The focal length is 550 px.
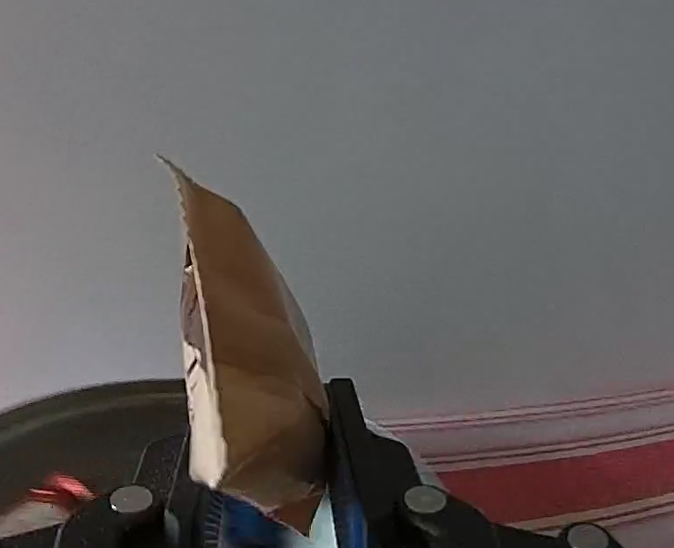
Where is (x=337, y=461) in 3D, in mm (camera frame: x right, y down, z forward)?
(1, 35, 97)

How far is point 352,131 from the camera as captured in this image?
1.031ft

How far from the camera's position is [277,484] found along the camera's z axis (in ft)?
0.298

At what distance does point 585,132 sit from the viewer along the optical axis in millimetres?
321

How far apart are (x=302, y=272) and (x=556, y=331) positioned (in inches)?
7.65

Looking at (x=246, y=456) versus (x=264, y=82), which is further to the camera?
(x=264, y=82)

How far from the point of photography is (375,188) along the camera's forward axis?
0.331 metres

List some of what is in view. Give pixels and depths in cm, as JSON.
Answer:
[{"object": "snack packet", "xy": [253, 353], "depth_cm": 9.3}]

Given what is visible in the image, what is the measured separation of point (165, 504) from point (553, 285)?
0.339 meters

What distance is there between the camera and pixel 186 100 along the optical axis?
299 mm

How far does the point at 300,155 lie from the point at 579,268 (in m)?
0.212

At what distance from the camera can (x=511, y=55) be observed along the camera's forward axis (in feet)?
0.974

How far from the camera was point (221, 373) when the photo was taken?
0.286ft

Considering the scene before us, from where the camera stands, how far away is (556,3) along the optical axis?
0.282 m

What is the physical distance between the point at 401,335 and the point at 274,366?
285mm

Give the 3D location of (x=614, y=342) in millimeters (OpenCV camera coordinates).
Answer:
(222, 55, 391)

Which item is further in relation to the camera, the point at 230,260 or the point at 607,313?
the point at 607,313

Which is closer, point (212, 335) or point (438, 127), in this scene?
point (212, 335)
